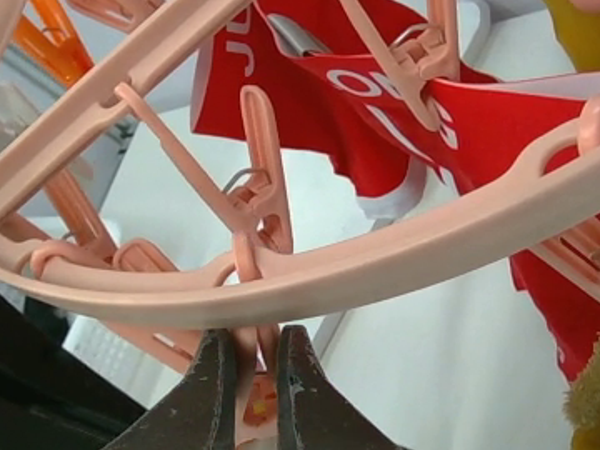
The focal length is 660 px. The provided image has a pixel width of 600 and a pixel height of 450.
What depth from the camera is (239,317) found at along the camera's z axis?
12.7cm

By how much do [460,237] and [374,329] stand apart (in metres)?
0.41

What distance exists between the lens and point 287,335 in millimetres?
131

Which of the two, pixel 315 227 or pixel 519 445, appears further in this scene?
pixel 315 227

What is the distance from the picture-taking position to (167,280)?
5.17 inches

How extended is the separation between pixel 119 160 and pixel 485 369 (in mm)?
672

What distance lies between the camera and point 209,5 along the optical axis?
6.19 inches

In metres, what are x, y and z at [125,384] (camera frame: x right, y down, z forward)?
(-0.179, 0.164, 0.659)

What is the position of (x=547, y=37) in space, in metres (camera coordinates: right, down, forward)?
(0.204, -0.154, 0.548)

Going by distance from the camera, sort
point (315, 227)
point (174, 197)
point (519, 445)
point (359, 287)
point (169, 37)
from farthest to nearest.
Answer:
point (174, 197) → point (315, 227) → point (519, 445) → point (169, 37) → point (359, 287)

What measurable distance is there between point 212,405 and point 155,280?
44 millimetres

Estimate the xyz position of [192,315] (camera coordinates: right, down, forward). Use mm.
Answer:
(-21, 18, 129)

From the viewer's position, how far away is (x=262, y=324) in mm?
127

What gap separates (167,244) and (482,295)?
398 mm

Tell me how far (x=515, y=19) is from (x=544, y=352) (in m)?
0.31

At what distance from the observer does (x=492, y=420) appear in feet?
1.36

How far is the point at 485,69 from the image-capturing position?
0.57 m

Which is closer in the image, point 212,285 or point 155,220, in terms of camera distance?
point 212,285

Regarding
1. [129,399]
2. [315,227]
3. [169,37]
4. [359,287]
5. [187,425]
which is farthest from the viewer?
[315,227]

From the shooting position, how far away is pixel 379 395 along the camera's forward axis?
47.5 cm

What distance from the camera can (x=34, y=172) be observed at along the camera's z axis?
0.533ft

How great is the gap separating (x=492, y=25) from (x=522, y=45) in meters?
0.05

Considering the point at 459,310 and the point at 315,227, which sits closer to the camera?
the point at 459,310
